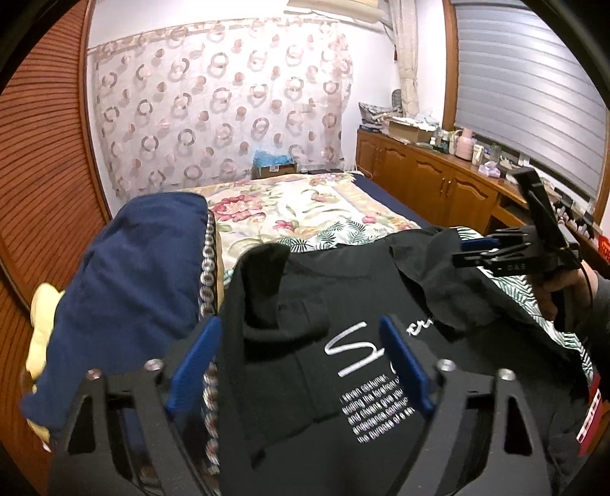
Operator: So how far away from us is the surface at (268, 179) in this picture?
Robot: about 135.1 cm
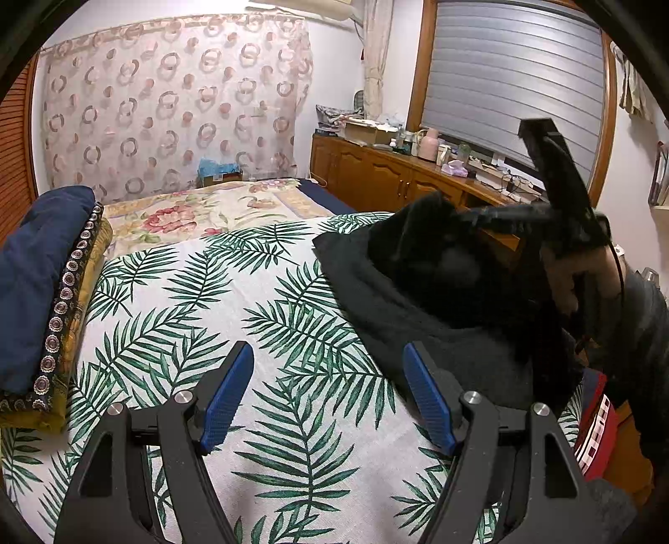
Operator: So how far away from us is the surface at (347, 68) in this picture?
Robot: about 178.2 cm
